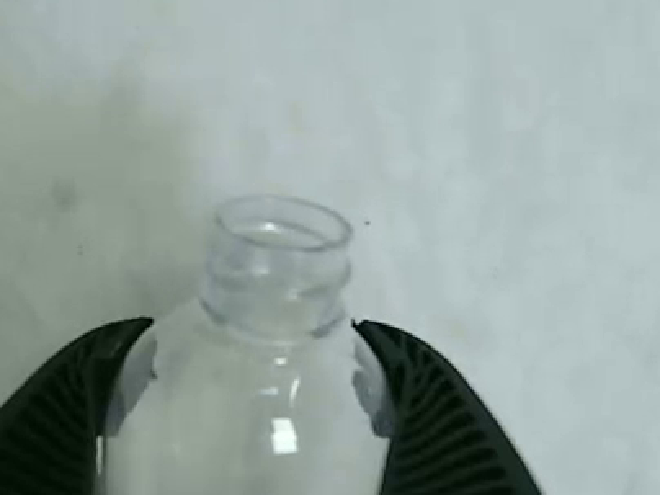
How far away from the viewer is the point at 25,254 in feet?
0.42

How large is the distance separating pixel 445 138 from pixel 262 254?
0.125 feet

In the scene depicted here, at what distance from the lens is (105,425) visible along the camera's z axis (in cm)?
10.4

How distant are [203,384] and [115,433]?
2.1cm

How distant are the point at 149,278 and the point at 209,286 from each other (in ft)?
0.04

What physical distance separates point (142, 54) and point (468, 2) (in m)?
0.06

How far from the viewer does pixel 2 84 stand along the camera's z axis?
123mm

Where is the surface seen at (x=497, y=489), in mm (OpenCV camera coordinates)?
(21, 30, 94)

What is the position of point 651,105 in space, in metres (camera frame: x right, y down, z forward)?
(0.055, -0.025, 0.134)

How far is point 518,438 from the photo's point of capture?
0.14 metres

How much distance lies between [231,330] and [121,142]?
0.125 ft

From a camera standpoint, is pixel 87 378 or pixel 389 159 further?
pixel 389 159

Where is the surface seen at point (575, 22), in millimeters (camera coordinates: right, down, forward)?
(41, -38, 130)

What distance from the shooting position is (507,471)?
0.10m

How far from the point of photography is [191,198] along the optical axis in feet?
0.43

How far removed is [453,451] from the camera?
100mm

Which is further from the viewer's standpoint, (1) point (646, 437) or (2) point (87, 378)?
(1) point (646, 437)

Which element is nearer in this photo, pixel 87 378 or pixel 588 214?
pixel 87 378

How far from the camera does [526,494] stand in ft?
0.30

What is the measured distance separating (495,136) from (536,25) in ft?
0.06

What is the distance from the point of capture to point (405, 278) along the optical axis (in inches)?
5.36
